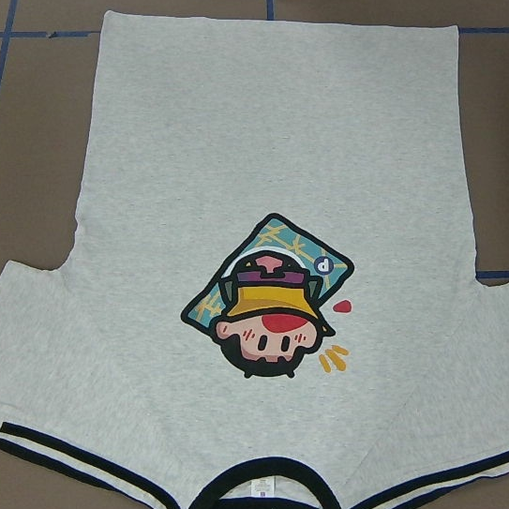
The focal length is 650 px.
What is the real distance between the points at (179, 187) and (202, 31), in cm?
26.2
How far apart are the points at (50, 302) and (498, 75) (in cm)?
70.9
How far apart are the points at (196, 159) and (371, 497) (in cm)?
48.2
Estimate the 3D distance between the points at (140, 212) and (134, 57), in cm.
25.3
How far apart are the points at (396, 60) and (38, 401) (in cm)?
66.9
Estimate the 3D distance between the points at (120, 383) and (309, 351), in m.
0.23
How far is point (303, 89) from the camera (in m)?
0.96
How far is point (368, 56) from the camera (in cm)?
98.4
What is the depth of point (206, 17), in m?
1.00
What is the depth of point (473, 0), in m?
1.05
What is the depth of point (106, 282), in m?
0.82
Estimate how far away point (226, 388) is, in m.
0.77
